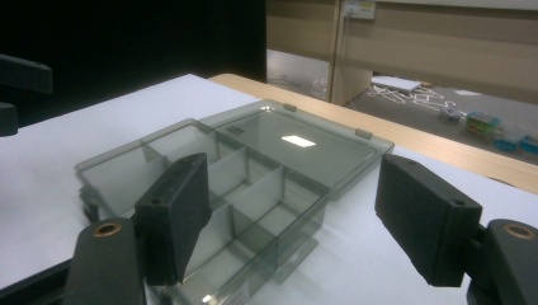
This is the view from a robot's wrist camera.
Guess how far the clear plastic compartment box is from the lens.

10.1 in

